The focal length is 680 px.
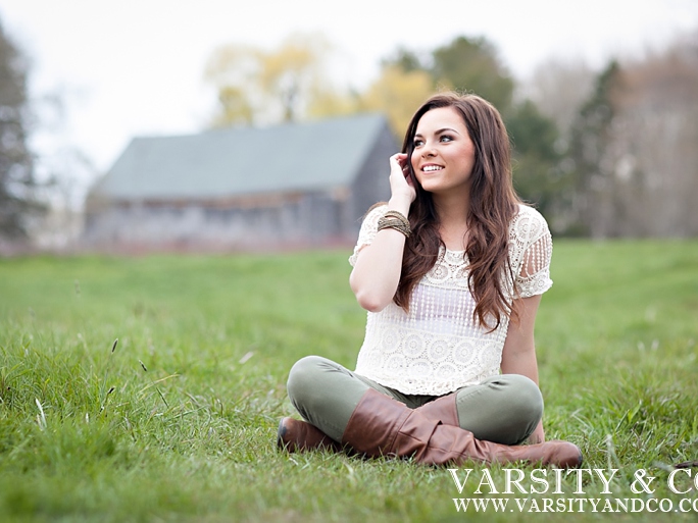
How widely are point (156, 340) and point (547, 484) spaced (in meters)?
2.93

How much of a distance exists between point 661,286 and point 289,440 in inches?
444

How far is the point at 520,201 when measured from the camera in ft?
10.7

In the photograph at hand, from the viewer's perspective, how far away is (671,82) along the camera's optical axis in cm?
3367

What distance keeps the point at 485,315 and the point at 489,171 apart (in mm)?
646

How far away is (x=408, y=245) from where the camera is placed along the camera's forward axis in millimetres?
3050

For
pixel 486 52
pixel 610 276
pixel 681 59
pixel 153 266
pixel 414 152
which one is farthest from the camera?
pixel 486 52

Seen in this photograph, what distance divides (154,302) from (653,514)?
8.20m

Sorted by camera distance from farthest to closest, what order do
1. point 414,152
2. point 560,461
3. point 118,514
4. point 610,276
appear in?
1. point 610,276
2. point 414,152
3. point 560,461
4. point 118,514

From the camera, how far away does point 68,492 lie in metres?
1.85

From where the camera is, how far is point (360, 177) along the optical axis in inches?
1094

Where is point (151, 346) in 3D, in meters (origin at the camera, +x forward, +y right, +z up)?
(4.10, -1.19, -0.51)

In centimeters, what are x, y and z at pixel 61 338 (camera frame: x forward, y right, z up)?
(391, -165, -45)

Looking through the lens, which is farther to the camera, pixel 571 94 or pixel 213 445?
pixel 571 94

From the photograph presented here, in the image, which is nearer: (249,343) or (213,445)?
(213,445)

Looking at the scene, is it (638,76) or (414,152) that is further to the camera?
(638,76)

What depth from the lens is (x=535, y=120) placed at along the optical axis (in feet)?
104

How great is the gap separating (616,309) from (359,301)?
8.39 m

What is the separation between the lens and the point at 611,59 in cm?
3422

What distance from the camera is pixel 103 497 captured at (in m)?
1.86

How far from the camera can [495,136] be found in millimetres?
3093

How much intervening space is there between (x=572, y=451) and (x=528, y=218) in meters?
1.05

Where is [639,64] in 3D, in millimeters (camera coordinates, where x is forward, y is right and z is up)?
(35851, 15220, 10327)
